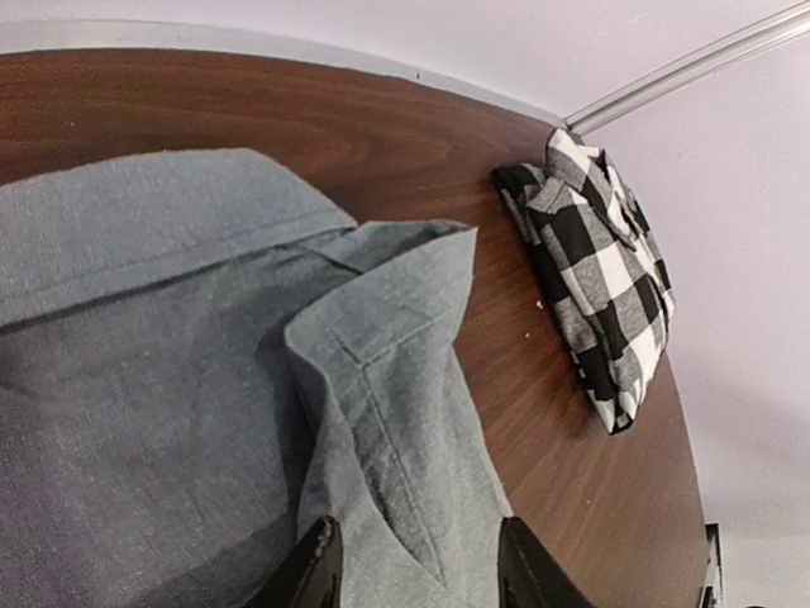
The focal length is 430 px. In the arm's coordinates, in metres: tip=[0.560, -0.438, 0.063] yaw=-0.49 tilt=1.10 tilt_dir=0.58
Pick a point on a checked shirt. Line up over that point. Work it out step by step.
Checked shirt: pixel (595, 280)
Where the gripper would land: (367, 533)
Error right in the image: about 0.168 m
Error up in the image: about 0.148 m
Image right, in the arm's axes = (cos(yaw), sin(yaw)) = (cos(-0.49), sin(-0.49)) = (0.882, -0.471)
Image up, in the arm's axes = (-sin(yaw), cos(yaw)) = (0.471, 0.882)
Move = error right * image right + error up * image up = 0.168 * (0.882, -0.471) + 0.148 * (0.471, 0.882) = (0.218, 0.051) m
Target = tip + move = (0.560, -0.438) + (0.218, 0.051) = (0.778, -0.387) m
Length of the move = sqrt(0.218^2 + 0.051^2) = 0.224 m
Lined up to begin with (within 0.02 m)? 0.224 >= 0.02, so no
